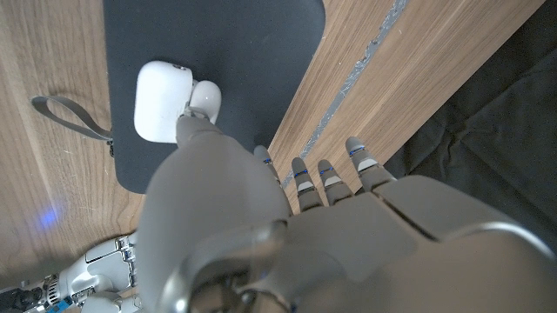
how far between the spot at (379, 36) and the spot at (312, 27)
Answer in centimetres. 16.1 cm
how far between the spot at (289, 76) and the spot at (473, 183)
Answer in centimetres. 42.3 cm
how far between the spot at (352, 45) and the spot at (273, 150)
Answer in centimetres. 18.2 cm
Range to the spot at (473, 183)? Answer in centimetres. I'd estimate 36.4 cm.
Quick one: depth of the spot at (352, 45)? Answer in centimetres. I'd say 25.4 cm.
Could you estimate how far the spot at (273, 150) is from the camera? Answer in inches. The camera is 13.3 in from the spot at (273, 150).
